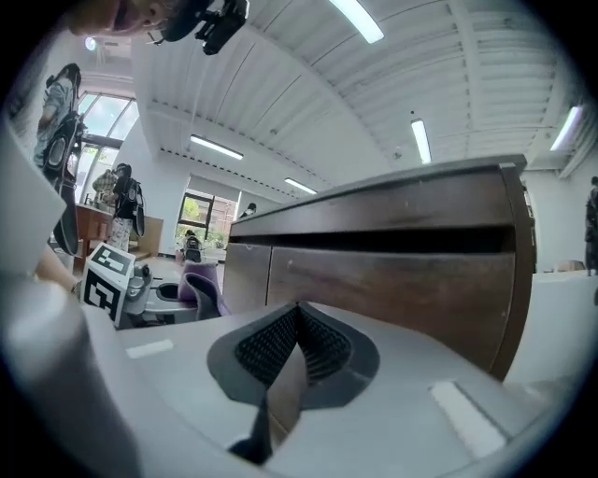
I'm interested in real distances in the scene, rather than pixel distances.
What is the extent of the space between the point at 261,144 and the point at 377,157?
2492mm

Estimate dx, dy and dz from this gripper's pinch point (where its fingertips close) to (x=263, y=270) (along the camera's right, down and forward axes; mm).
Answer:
(-76, 28, 215)

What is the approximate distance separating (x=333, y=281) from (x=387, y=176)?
0.15 meters

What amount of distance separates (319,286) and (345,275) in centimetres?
4.6

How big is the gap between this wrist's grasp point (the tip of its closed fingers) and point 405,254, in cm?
11.9

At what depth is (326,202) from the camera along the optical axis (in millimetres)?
206

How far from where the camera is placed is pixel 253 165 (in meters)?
3.71

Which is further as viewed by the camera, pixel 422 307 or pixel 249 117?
pixel 249 117

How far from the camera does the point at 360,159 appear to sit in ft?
9.53

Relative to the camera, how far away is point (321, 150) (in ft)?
9.31

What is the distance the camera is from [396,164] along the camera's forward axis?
279.4 cm

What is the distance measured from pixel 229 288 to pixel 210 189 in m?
4.61

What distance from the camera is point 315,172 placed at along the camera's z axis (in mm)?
3732

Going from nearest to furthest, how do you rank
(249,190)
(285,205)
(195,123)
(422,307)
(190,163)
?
(422,307), (285,205), (195,123), (190,163), (249,190)

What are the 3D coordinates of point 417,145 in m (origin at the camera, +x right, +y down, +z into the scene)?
(2.323, -1.789, 2.024)

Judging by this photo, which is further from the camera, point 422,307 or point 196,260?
point 196,260

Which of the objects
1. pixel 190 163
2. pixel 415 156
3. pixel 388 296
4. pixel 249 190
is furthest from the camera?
pixel 249 190

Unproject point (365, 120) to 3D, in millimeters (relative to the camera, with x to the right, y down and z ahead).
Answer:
(1116, -1936, 1869)

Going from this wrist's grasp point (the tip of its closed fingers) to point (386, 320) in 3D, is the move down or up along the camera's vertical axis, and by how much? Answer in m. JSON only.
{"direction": "down", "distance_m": 0.036}

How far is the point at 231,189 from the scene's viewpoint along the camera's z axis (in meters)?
4.37

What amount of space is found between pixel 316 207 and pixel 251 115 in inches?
113.05

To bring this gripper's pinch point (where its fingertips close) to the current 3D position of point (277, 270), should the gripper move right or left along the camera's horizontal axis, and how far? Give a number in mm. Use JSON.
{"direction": "left", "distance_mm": 37}

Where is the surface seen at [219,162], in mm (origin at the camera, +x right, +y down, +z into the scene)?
(-2360, -2140, 3571)

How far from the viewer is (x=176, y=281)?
160.9 cm

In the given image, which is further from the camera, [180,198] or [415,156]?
[180,198]

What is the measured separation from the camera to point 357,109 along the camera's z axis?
1.69 m

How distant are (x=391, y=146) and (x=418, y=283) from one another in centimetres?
334.7
